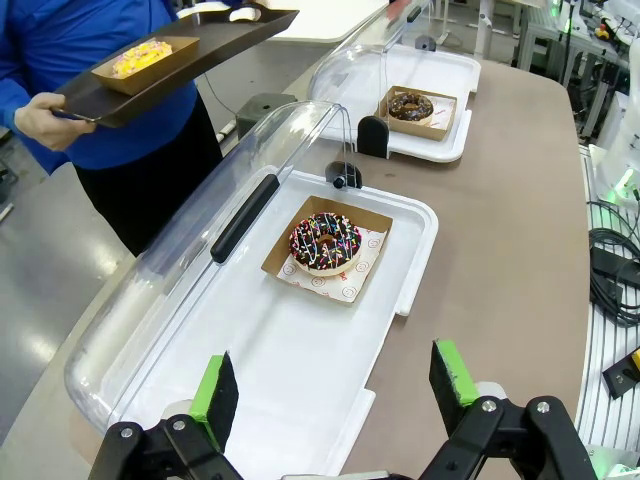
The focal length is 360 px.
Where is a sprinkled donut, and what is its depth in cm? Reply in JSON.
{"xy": [325, 244], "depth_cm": 46.4}
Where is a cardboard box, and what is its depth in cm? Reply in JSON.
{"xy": [434, 127], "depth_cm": 60.4}
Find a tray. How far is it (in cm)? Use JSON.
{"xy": [303, 365], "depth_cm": 40.6}
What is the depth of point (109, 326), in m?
0.27
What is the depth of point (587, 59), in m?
1.74
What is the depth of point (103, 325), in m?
0.27
